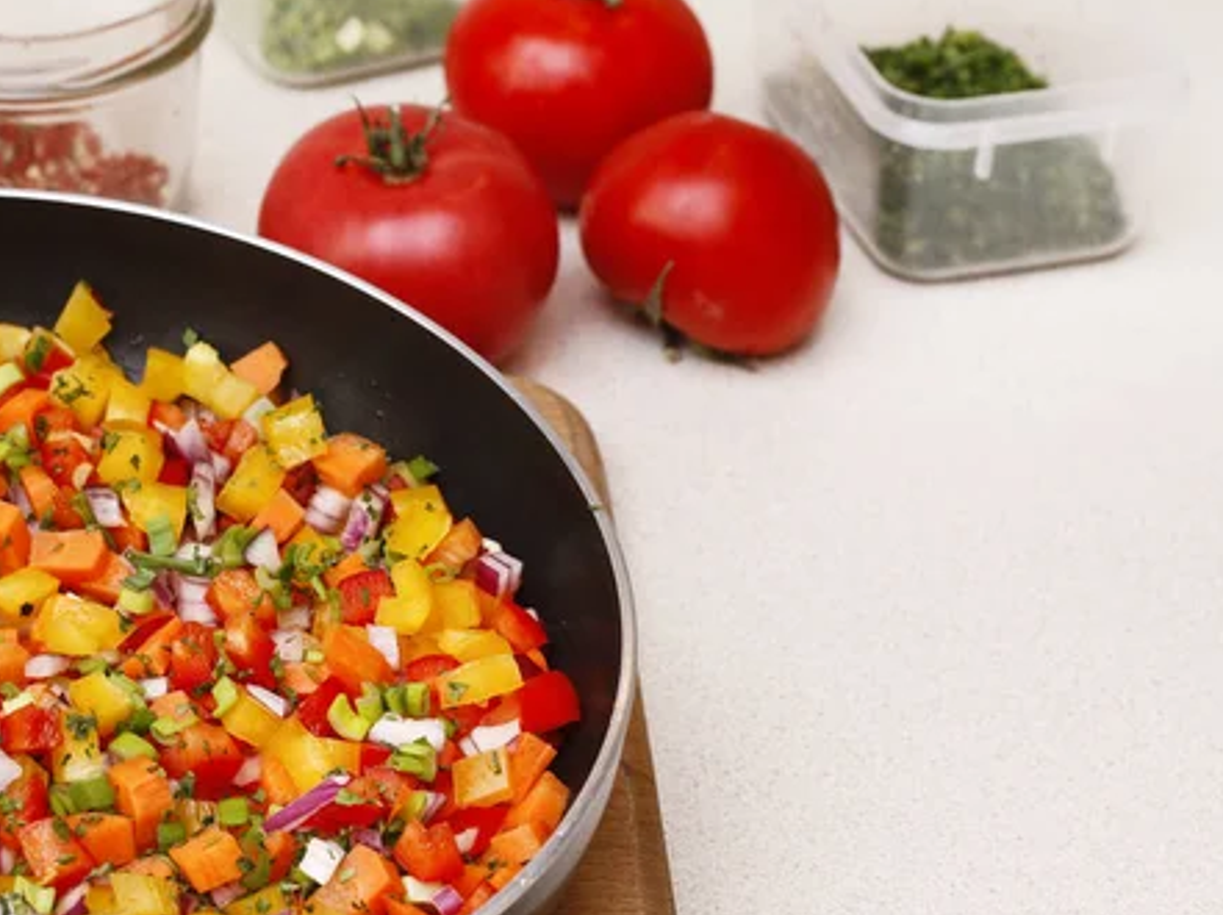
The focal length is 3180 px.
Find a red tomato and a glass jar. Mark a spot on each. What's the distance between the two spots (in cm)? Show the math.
Red tomato: at (422, 217), depth ≈ 75.6 cm
Glass jar: at (31, 37), depth ≈ 76.5 cm
Difference across the image ≈ 10.4 cm
Depth difference = 76.5 - 75.6 = 0.9 cm
Total distance = √(difference across the image² + depth difference²) = √(10.4² + 0.9²) = 10.4 cm
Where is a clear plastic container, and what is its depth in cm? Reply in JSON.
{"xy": [955, 142], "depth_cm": 79.6}
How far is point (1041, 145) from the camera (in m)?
0.809
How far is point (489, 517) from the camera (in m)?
0.686
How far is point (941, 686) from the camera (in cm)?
72.0
